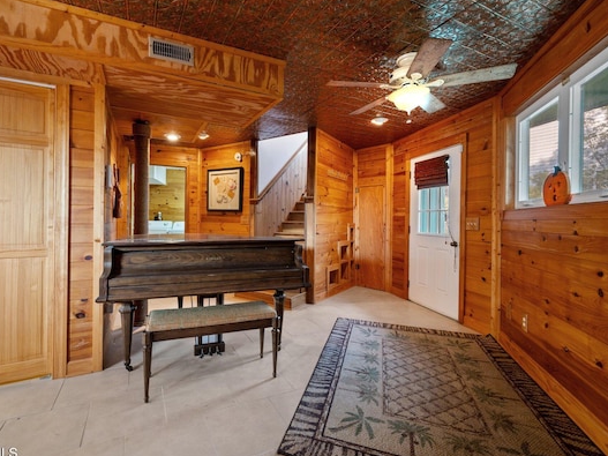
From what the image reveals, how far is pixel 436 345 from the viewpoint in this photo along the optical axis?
2842 mm

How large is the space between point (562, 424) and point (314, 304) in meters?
2.66

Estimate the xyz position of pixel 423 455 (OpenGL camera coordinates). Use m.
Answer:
(0.58, -1.12, -1.48)

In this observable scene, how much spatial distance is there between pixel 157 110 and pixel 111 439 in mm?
2584

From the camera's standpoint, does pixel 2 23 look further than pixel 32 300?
No

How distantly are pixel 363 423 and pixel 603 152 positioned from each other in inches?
83.6

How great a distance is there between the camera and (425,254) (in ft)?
13.8

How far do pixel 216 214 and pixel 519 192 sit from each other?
432 cm

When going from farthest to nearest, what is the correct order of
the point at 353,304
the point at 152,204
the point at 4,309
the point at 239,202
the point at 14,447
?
the point at 152,204 > the point at 239,202 > the point at 353,304 > the point at 4,309 > the point at 14,447

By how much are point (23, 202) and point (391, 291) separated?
4.65m

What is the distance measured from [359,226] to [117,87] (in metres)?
4.12

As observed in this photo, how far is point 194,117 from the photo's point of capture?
2.87m

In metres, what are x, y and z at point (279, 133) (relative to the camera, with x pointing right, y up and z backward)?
(-0.40, 1.49, -4.56)

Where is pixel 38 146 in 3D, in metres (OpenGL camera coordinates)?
(-1.87, 0.58, -1.90)

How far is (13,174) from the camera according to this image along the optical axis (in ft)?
6.02

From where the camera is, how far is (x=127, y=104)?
2544 millimetres

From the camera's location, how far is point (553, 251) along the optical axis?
211 cm

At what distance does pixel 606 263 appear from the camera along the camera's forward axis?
165cm

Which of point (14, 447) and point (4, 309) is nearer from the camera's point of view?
point (14, 447)

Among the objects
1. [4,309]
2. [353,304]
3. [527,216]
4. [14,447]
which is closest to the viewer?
[14,447]

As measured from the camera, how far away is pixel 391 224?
4.87 metres

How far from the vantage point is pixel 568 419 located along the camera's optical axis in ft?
5.99

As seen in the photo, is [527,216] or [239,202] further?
[239,202]
